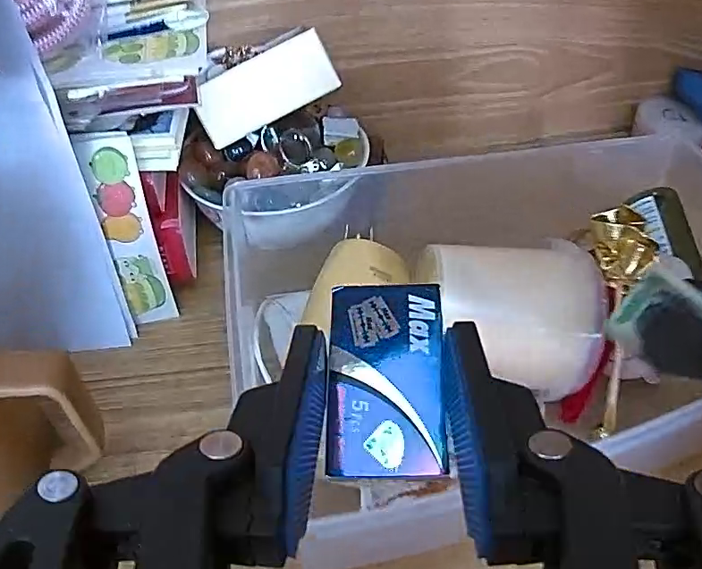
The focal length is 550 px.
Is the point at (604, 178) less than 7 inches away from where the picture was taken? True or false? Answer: false
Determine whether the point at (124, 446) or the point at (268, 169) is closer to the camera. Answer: the point at (124, 446)
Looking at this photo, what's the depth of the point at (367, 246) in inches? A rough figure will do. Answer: approx. 9 inches
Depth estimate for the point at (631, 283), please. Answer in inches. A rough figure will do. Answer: approx. 8 inches
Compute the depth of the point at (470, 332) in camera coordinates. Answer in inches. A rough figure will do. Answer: approx. 4 inches
